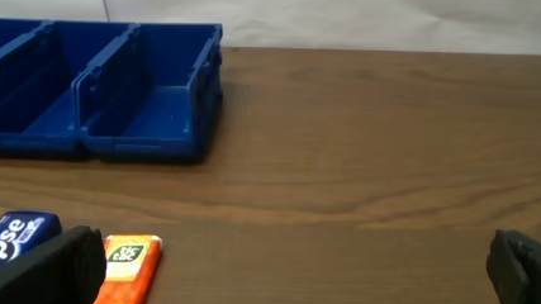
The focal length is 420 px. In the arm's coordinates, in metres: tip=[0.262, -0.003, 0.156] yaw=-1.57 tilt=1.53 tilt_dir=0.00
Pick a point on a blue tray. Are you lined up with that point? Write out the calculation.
Blue tray: at (17, 85)
Going straight down, the gripper lands: below the picture
Error right in the picture ≈ -0.287 m
Error up in the picture ≈ 0.285 m
Picture right, in the arm's axes = (cos(yaw), sin(yaw)) = (cos(-1.57), sin(-1.57)) = (0.001, -1.000)
Picture up, in the arm's axes = (-sin(yaw), cos(yaw)) = (1.000, 0.001)
Move = error right × picture right + error up × picture up = -0.287 × (0.001, -1.000) + 0.285 × (1.000, 0.001) = (0.285, 0.287) m
New position = tip + move = (0.262, -0.003) + (0.285, 0.287) = (0.547, 0.284) m
Length of the move = √(0.285² + 0.287²) = 0.404 m
Lined up (within 0.02 m)? 0.404 ≥ 0.02, so no
